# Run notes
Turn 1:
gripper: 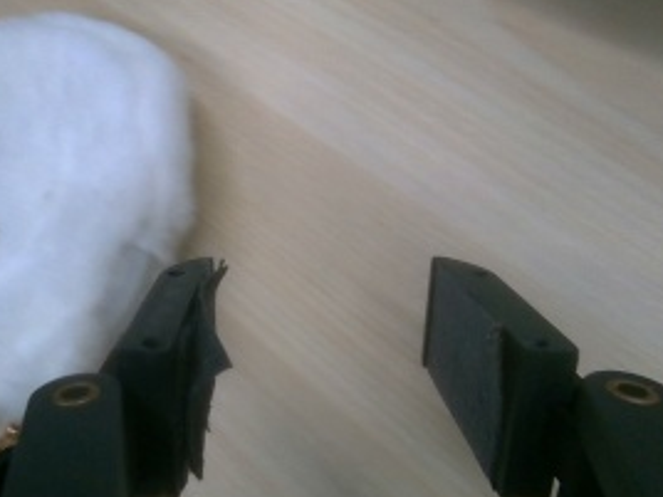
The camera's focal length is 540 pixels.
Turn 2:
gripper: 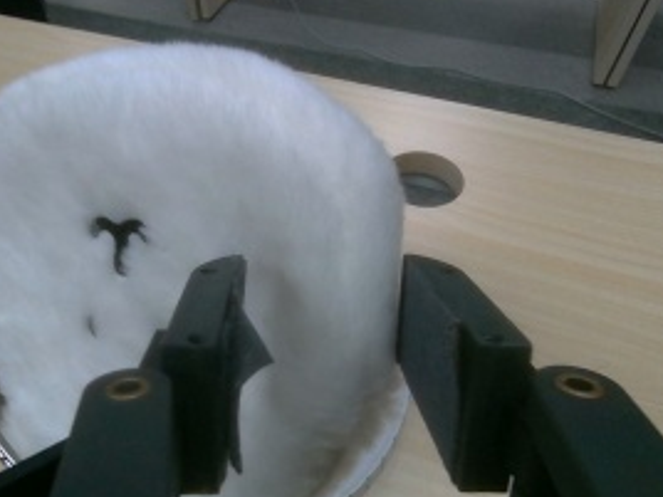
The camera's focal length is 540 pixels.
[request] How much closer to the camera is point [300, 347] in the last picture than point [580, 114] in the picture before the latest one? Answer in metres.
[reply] 0.038
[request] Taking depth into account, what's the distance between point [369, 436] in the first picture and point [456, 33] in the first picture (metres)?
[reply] 0.113
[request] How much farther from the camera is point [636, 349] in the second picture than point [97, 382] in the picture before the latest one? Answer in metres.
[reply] 0.206
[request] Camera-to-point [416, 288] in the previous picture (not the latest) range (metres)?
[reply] 0.144
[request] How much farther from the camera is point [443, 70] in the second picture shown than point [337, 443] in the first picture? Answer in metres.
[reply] 1.429
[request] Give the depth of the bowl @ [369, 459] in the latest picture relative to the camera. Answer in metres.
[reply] 0.218
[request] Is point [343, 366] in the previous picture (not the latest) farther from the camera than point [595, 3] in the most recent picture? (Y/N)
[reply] N.
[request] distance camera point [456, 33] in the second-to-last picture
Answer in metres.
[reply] 0.156
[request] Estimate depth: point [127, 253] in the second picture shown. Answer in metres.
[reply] 0.138
